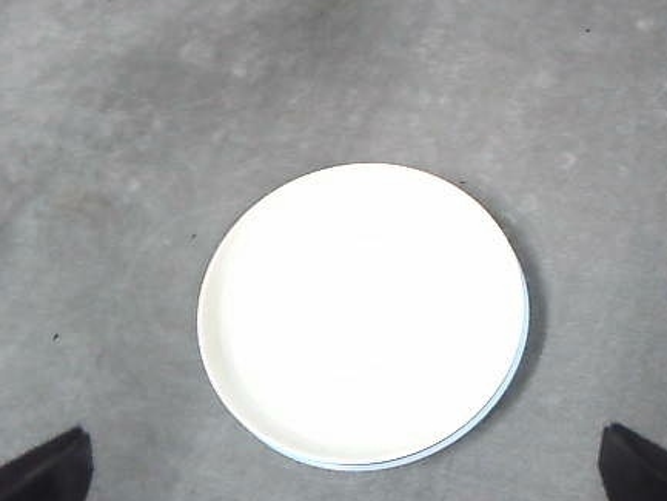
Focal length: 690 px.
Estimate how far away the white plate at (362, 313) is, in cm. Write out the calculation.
True span ≈ 21.1 cm
Edges: (197, 317), (529, 317)
Apparent span = 529 − 197 = 332 px
Distance = focal length × true span ÷ apparent span = 690 × 21.1 ÷ 332 = 43.9 cm
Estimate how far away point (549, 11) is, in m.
0.56
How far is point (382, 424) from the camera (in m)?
0.41
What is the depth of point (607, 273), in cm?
43.8
